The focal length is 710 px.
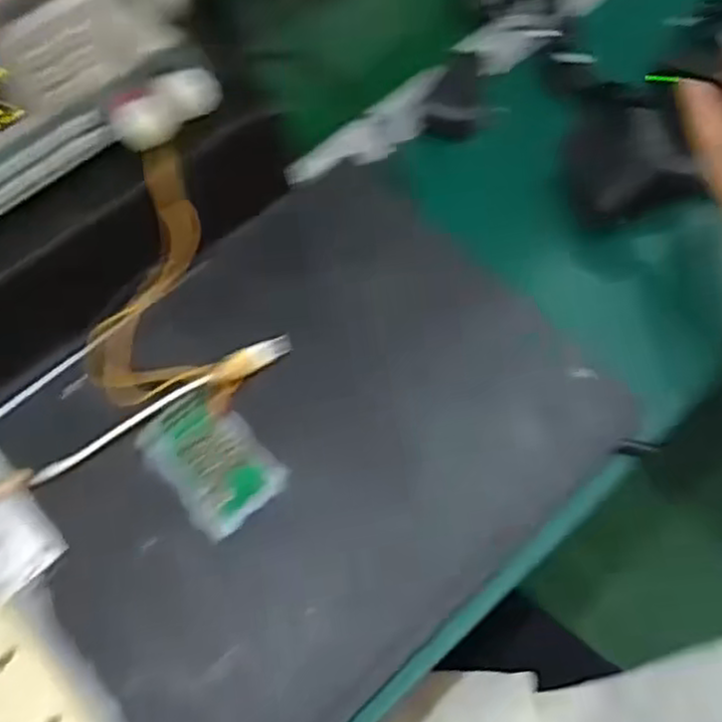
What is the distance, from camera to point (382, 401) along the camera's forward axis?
57.5cm

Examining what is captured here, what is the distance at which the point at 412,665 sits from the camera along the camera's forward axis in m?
0.435

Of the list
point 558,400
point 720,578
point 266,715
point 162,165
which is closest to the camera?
point 266,715

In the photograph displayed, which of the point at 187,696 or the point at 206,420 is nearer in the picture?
the point at 187,696

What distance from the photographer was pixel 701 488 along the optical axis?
89.9 centimetres

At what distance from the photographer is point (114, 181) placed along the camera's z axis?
1.516 feet

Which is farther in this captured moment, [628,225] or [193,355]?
[193,355]

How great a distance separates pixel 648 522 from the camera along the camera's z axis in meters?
0.974

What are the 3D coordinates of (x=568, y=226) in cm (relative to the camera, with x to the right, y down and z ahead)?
(15.8, -10.2, 52.9)

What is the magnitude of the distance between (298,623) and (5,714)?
0.522 ft

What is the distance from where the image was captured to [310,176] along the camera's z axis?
0.567 metres

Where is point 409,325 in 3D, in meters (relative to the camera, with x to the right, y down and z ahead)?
(0.041, -0.029, 0.572)

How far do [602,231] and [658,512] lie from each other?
1.911ft

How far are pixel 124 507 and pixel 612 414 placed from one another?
0.328 metres

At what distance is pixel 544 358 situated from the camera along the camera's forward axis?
1.717 ft

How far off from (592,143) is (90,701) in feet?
1.641

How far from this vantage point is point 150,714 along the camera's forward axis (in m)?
0.411

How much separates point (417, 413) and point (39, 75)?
1.111 feet

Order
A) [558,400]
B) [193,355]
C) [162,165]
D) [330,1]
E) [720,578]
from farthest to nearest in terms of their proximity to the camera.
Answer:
1. [720,578]
2. [330,1]
3. [193,355]
4. [558,400]
5. [162,165]

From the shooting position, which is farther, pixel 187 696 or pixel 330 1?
pixel 330 1

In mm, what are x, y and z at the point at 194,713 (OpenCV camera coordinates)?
(-92, 198, 410)

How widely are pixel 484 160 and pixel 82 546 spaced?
15.53 inches

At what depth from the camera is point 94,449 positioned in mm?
469
